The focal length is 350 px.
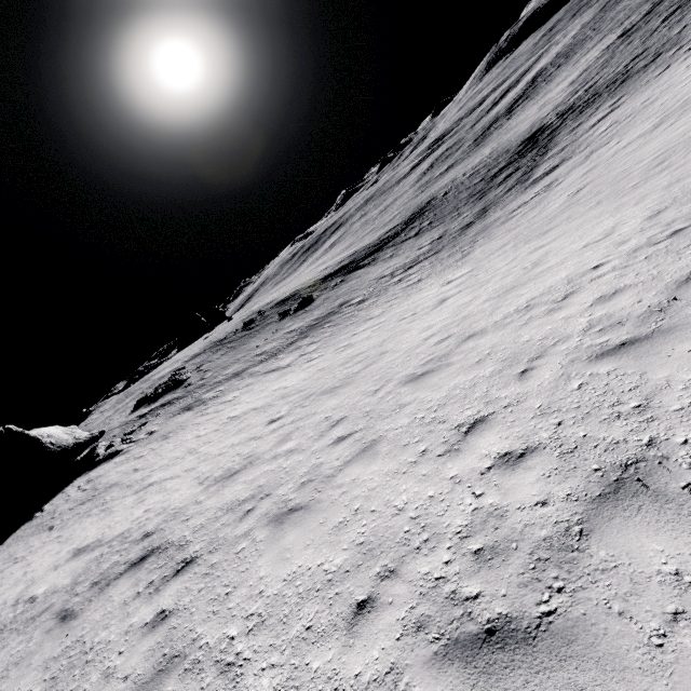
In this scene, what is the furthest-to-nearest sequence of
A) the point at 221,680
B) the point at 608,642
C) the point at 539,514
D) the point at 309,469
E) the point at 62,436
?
the point at 62,436 > the point at 309,469 > the point at 221,680 > the point at 539,514 > the point at 608,642

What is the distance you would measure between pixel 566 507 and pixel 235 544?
5350 millimetres

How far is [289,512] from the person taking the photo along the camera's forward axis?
6.09 metres

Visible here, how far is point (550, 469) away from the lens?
3707 mm

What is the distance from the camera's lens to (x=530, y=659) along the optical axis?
242cm

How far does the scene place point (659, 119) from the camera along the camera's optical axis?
682 inches

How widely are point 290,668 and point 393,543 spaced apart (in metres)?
1.54

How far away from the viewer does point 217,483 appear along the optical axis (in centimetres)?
959

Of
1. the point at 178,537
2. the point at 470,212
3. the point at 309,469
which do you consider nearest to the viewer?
the point at 309,469

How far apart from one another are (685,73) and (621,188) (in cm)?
1551

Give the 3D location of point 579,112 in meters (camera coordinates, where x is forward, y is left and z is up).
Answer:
(29.44, -19.92, 19.82)

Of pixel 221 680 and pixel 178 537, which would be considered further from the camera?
pixel 178 537

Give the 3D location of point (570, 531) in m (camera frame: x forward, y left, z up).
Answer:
(3.02, -1.96, -1.63)

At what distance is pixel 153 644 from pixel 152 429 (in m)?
19.5

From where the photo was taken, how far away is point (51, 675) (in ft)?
18.8

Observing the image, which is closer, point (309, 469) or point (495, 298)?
point (309, 469)

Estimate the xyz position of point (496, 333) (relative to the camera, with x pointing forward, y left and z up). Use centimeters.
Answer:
(793, -346, 28)

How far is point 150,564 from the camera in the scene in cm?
738

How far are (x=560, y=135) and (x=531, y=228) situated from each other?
19019 mm

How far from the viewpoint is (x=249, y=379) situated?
22078mm

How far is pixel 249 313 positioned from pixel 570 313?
44.4m

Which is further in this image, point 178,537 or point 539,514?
point 178,537

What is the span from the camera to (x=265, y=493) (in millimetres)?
7309
